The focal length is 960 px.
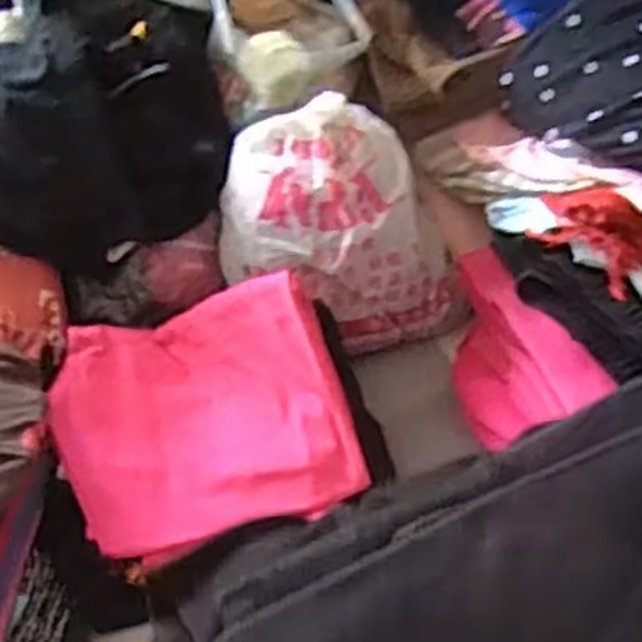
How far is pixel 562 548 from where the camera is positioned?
1.048 ft

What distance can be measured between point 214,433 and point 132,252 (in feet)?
0.631

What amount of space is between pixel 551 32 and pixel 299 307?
0.306 meters

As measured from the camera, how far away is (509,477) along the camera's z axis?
344mm

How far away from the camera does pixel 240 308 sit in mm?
833

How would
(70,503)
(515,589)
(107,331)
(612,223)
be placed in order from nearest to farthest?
(515,589) → (612,223) → (70,503) → (107,331)

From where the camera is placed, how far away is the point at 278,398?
0.824 m

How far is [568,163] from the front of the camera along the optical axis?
30.82 inches

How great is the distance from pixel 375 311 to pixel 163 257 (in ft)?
0.671

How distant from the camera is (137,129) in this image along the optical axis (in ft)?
2.902

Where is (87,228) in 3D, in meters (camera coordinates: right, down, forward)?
(-0.208, -0.081, 0.885)

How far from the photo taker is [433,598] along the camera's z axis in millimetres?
319

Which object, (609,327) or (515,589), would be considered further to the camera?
(609,327)

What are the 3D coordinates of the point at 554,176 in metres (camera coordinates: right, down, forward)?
(0.191, -0.117, 0.788)

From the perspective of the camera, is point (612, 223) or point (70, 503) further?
point (70, 503)

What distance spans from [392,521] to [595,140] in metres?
0.505

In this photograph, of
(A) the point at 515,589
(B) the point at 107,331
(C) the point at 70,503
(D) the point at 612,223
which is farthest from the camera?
(B) the point at 107,331

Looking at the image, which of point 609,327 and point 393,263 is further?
point 393,263

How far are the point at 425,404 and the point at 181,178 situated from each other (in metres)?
0.309

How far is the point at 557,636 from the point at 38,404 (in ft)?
1.838

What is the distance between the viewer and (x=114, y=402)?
0.838m

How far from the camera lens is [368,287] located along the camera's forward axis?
0.858 meters

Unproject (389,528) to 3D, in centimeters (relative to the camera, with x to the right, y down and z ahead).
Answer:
(2.5, 7.5, 34.3)
